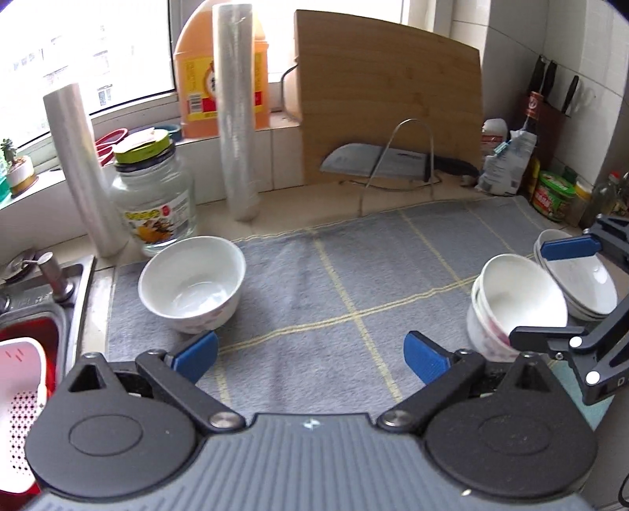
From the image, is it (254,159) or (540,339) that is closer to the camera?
(540,339)

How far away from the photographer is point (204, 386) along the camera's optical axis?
23.9 cm

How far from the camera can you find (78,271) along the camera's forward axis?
1.089 ft

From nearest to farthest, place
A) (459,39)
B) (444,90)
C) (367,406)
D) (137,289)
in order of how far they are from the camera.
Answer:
1. (367,406)
2. (137,289)
3. (444,90)
4. (459,39)

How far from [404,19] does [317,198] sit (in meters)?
0.493

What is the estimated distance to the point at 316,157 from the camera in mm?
379

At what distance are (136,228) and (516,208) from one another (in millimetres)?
663

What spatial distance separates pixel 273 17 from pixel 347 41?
0.635ft

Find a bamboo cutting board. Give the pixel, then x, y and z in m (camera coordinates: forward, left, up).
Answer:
[389,102], at (0.374, -0.115, 0.237)

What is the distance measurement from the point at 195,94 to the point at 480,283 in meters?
0.422

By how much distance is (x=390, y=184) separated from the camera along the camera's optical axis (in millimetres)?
502

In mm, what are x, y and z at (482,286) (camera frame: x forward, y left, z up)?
(244, -161, -20)

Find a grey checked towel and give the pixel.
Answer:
(334,283)

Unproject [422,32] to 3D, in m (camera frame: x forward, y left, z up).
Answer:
(0.334, -0.177, 0.369)

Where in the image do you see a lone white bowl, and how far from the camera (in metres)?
(193, 283), 0.316 metres

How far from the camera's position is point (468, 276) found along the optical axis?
1.166 ft

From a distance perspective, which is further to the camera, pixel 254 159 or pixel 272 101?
pixel 272 101

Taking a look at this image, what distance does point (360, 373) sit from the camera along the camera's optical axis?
10.18 inches

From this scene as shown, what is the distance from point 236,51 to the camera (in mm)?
260

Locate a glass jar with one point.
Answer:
(155, 197)

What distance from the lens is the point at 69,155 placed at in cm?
24.6
